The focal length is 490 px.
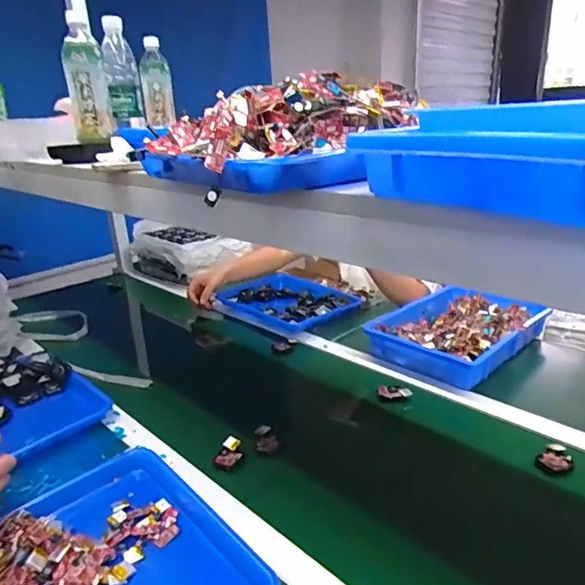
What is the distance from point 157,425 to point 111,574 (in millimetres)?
350

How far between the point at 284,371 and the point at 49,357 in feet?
1.56

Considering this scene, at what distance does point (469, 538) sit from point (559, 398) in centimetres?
33.7

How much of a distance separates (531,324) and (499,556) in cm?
43.6

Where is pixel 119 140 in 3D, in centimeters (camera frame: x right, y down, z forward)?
(-23.3, -20.4, 66.0)

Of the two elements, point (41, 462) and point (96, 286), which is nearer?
point (41, 462)

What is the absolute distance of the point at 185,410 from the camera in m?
0.89

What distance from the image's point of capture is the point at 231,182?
358 mm

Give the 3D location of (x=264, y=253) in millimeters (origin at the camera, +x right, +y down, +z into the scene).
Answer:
(-74, -103, 1292)

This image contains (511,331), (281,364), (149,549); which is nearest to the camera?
(149,549)

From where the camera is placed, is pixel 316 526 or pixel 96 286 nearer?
pixel 316 526

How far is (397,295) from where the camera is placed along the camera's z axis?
1.10 m

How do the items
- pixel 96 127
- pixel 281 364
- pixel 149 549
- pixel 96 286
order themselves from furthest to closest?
pixel 96 286 > pixel 281 364 > pixel 96 127 > pixel 149 549

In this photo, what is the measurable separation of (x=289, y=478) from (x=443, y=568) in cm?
27.5

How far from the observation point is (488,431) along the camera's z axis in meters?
0.77

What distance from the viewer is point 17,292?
188.0cm

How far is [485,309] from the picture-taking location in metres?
1.03

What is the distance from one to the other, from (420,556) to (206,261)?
94.6cm

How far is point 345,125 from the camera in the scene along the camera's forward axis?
0.42m

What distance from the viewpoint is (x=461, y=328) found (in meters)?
0.92

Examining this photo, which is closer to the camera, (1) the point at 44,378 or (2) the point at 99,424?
(2) the point at 99,424

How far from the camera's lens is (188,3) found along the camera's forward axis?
1501 mm

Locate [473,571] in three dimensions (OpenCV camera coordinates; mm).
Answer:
(271, 419, 717)
